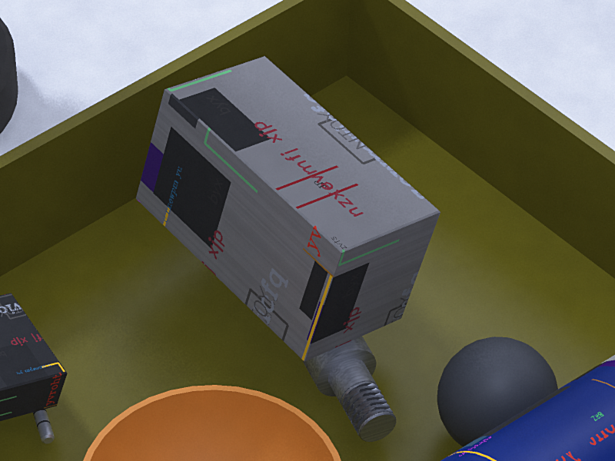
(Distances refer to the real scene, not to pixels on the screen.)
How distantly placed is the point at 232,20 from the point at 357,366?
292 millimetres

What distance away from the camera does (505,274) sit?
4.006ft

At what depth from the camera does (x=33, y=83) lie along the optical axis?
1.318 m

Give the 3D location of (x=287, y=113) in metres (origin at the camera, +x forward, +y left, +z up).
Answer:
(1.151, 0.009, 0.056)

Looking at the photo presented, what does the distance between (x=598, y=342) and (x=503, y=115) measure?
0.419 ft

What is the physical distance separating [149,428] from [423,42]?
27.3 centimetres

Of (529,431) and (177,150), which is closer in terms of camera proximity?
(529,431)

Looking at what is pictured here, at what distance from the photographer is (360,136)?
4.233ft

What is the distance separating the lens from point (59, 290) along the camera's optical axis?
47.44 inches

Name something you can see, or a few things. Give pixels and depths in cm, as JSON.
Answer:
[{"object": "box", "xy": [285, 206], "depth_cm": 110.2}]

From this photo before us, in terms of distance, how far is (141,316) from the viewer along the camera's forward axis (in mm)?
1194

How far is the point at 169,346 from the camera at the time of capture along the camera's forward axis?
118.1cm

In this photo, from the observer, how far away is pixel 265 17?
124.6 centimetres

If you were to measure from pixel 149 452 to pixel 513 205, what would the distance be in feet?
0.853

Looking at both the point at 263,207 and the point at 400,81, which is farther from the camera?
the point at 400,81

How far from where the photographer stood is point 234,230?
44.69 inches

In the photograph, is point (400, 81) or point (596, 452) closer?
point (596, 452)

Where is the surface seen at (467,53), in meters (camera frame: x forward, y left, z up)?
(1.230, -0.081, 0.090)
